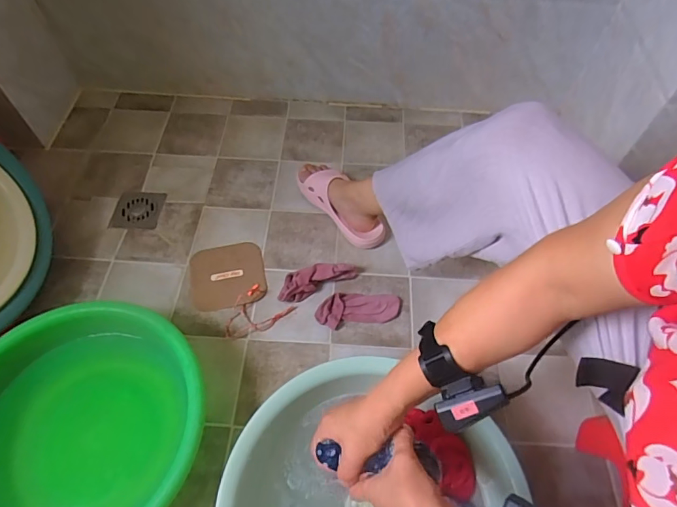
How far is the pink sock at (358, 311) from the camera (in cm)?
81.0
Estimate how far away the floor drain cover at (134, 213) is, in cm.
95.0
